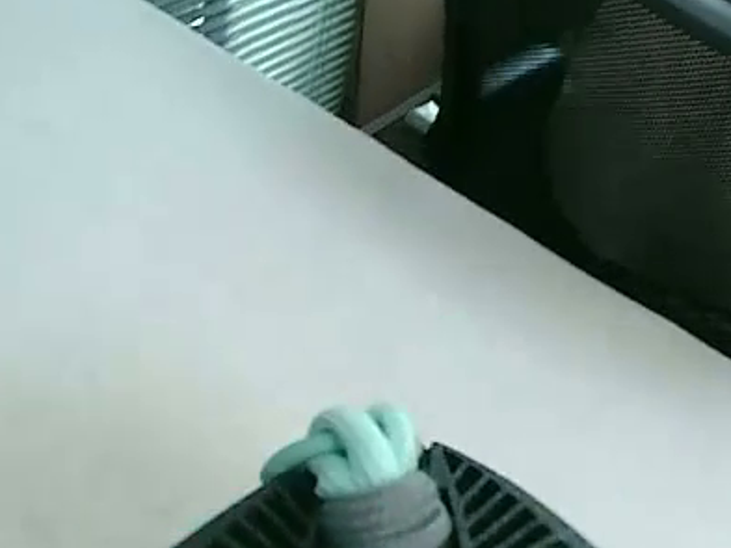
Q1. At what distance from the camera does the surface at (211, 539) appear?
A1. around 0.103m

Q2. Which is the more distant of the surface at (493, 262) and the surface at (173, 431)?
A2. the surface at (493, 262)

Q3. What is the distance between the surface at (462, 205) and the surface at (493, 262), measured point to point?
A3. around 0.055m

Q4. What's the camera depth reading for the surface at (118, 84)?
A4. around 0.594m

